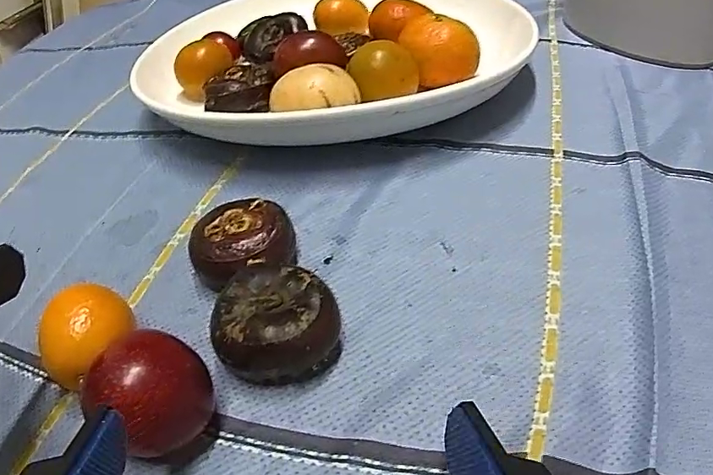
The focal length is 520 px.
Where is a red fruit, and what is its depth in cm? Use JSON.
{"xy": [155, 379], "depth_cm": 13.8}
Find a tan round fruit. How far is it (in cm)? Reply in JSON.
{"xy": [309, 86], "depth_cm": 22.7}
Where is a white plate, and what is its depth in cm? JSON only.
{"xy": [502, 24], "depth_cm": 29.0}
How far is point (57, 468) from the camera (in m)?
0.088
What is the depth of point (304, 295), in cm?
16.2
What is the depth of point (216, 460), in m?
0.150
